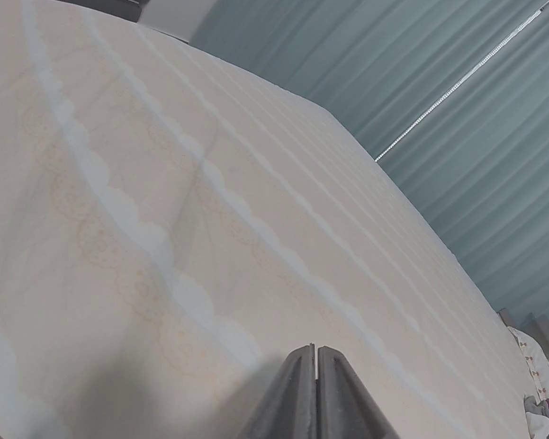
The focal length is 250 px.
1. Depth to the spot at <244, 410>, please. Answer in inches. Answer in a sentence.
Measured from the camera, the spot at <244, 410> is 3.2 in away.
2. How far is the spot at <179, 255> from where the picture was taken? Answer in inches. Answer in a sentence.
The distance from the camera to the spot at <179, 255> is 4.6 in.
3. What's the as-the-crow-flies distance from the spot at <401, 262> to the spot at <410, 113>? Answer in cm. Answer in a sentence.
A string stretched from the spot at <401, 262> to the spot at <410, 113> would measure 116.2 cm.
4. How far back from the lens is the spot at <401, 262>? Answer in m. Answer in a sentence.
Looking through the camera, the spot at <401, 262> is about 0.328 m away.
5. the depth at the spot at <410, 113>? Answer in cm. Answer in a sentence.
The distance between the lens and the spot at <410, 113> is 113.7 cm.
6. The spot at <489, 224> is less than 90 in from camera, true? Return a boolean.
true
